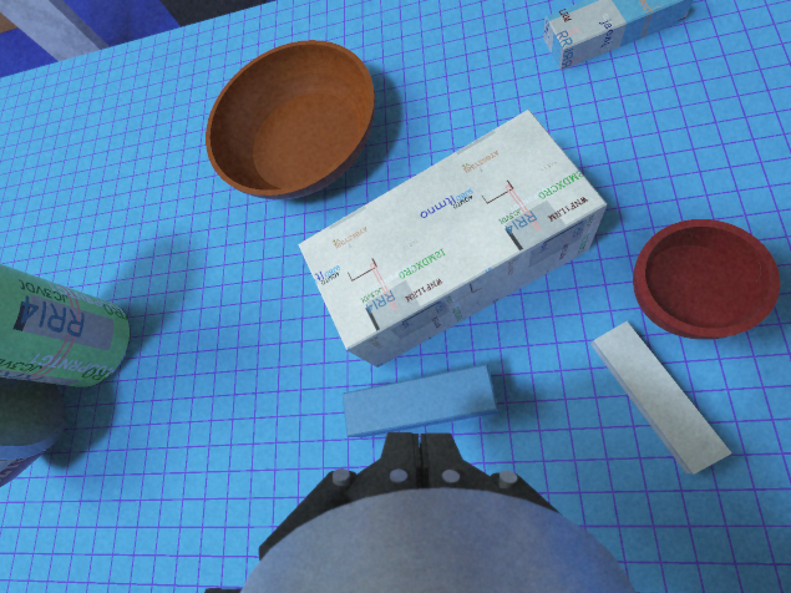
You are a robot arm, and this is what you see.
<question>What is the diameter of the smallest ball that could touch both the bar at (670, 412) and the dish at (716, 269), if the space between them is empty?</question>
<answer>0.8 cm</answer>
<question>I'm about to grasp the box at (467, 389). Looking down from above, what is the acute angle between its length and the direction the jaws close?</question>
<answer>10 degrees</answer>
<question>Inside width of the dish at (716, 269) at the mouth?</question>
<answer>4.5 cm</answer>
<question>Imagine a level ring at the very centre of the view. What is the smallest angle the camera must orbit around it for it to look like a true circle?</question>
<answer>22 degrees</answer>
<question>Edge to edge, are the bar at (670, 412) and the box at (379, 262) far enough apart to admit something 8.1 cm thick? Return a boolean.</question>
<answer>false</answer>
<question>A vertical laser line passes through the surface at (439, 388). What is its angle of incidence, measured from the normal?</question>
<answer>0 degrees</answer>
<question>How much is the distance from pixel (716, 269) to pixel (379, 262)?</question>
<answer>15.1 cm</answer>
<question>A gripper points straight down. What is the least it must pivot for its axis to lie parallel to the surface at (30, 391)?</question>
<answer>0 degrees</answer>
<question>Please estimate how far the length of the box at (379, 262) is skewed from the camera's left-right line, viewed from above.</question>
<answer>27 degrees</answer>
